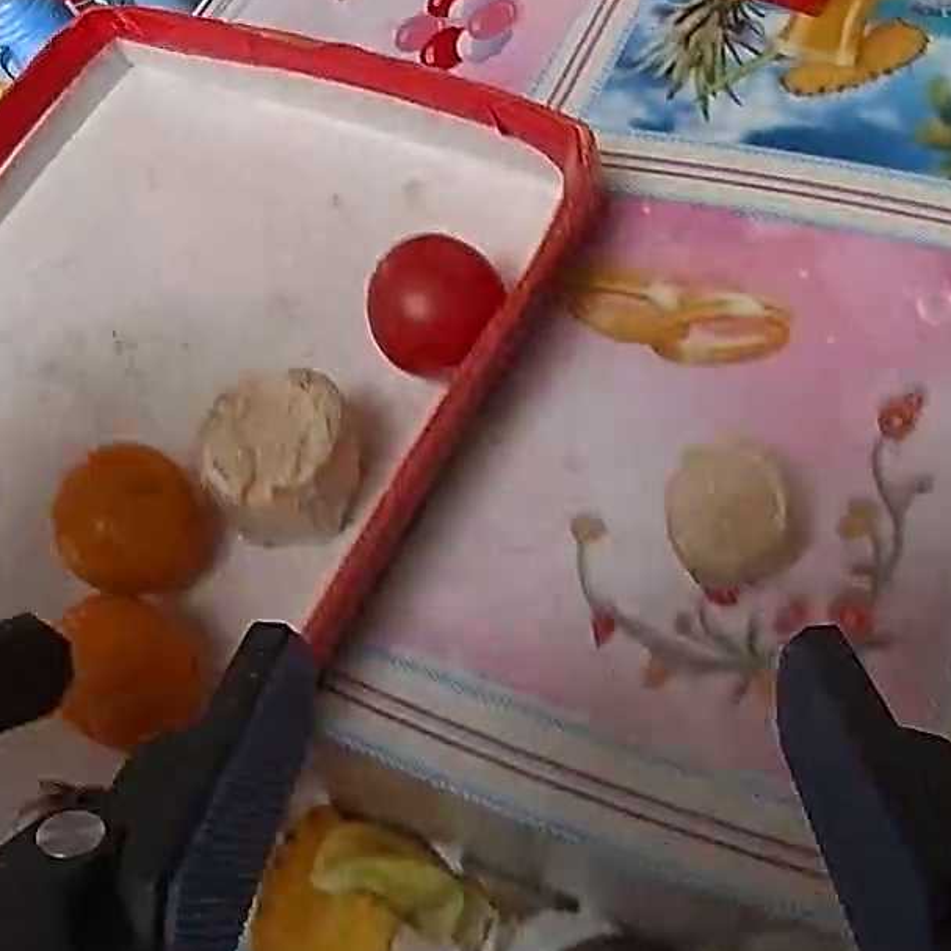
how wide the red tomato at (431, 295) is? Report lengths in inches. about 1.1 in
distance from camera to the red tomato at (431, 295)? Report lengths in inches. about 8.2 in
